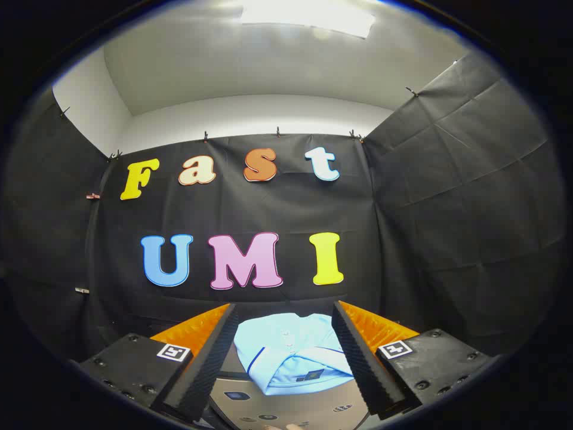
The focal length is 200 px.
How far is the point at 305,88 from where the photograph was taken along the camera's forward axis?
1.899m

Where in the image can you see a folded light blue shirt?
(290, 352)

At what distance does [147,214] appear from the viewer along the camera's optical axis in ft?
3.060

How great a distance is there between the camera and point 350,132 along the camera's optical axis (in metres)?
1.336

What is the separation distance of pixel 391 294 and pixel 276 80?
2.519m

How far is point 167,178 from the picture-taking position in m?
1.032

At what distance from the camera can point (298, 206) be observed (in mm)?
1038

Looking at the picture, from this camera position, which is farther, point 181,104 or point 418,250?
point 181,104

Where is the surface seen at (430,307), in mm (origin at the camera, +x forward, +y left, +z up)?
(590, -643, -456)

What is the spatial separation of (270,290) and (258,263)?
159 mm

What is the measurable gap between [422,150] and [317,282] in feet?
2.968

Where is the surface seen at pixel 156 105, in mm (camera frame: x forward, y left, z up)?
(1666, 1631, 1628)

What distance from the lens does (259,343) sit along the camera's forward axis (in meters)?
0.329

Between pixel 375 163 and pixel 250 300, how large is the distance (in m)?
1.116

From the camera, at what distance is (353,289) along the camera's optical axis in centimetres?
88.7

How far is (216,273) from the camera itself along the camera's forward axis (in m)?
0.862

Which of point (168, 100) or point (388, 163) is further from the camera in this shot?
point (168, 100)

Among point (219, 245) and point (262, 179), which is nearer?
point (219, 245)
